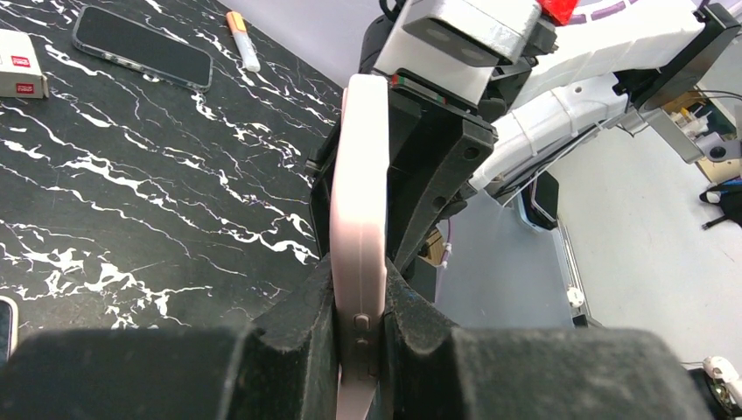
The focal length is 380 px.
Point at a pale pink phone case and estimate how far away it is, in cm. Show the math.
Position in the image: (361, 161)
Opposite edges: (330, 246), (384, 247)
Span in the image = √((384 − 330)² + (247 − 246)²) = 54 px
Physical span ≈ 1.1 cm
Depth = focal length × physical span / span in the image = 380 × 1.1 / 54 = 7.7 cm
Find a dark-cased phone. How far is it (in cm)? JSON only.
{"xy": [109, 37], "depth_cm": 44.4}
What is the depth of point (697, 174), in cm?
216.2
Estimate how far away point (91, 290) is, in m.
0.315
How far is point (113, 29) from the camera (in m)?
0.452
